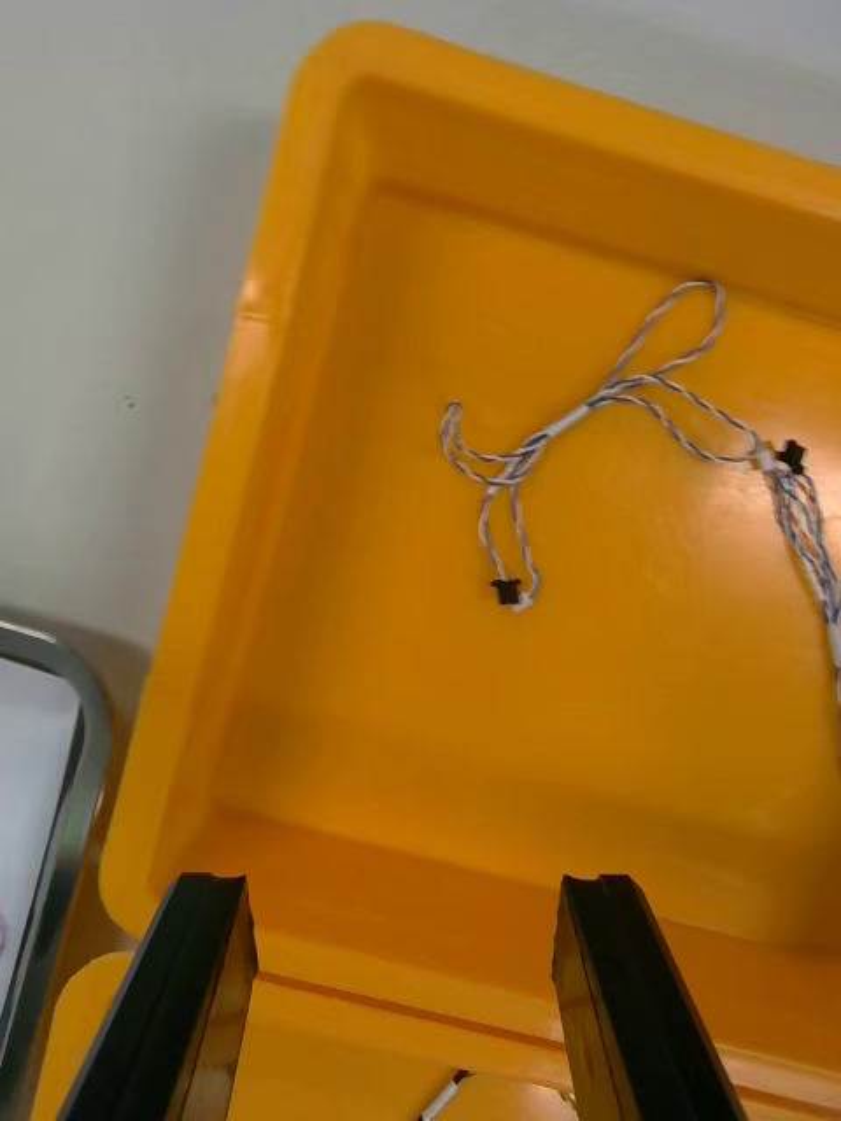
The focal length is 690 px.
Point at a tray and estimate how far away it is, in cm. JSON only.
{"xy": [333, 678], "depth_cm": 29.3}
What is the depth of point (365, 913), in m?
0.26
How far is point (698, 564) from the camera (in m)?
0.29
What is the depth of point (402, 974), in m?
0.24
